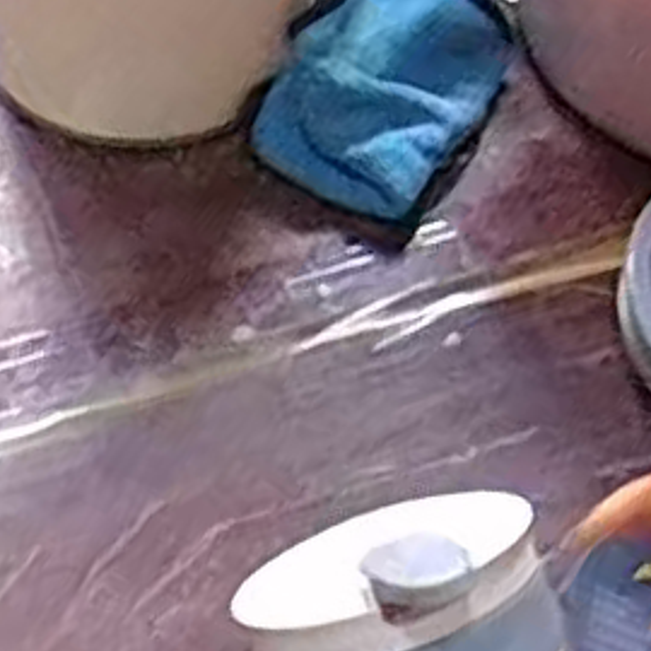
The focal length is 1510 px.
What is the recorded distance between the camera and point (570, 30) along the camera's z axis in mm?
595

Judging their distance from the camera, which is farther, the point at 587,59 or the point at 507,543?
the point at 587,59

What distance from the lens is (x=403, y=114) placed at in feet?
1.980

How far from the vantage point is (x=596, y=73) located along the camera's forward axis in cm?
59.5

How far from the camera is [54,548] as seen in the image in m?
0.510

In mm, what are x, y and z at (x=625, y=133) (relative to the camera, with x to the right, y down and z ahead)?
(125, -80, 620)

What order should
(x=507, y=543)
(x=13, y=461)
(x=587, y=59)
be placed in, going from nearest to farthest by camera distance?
(x=507, y=543) < (x=13, y=461) < (x=587, y=59)

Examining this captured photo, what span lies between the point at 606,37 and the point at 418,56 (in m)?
0.083

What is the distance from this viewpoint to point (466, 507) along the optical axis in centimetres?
44.6

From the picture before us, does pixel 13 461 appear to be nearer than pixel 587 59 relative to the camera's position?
Yes

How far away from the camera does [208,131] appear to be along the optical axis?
2.003 feet

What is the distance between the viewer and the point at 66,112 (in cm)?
61.2

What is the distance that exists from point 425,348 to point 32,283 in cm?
15.2

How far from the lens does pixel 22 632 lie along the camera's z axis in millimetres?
493

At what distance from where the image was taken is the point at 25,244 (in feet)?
1.942

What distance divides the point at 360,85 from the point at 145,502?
7.53 inches

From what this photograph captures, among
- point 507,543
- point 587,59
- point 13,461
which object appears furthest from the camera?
point 587,59

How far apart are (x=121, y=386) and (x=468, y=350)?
0.128 metres

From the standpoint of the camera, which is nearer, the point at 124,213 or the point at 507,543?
the point at 507,543

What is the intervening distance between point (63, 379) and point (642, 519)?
0.230 metres

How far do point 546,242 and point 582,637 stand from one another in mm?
229

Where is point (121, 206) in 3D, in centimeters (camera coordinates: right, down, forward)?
(-8.1, -4.8, 60.5)

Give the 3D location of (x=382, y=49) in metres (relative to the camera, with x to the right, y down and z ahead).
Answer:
(0.023, -0.113, 0.614)
